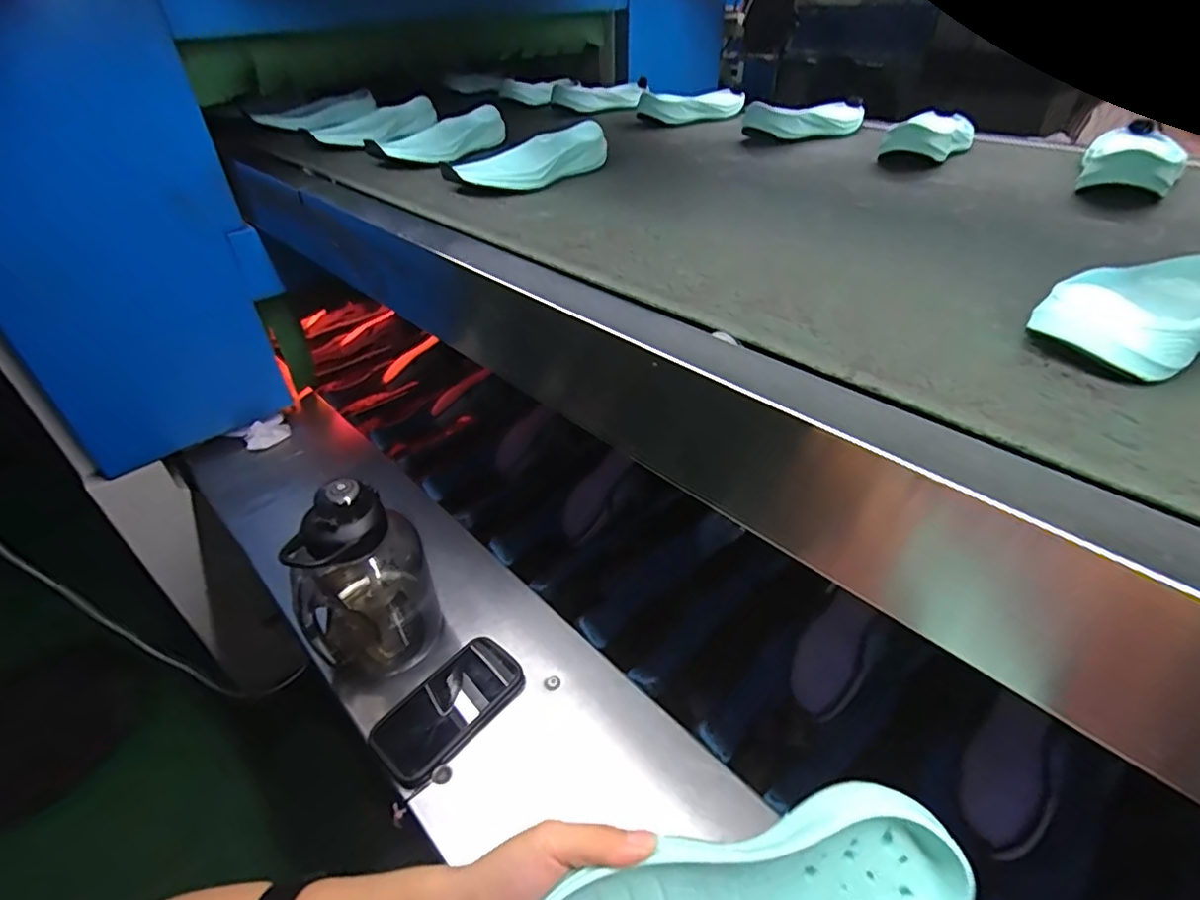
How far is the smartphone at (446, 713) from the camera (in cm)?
61.7
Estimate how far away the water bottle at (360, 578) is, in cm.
61.5
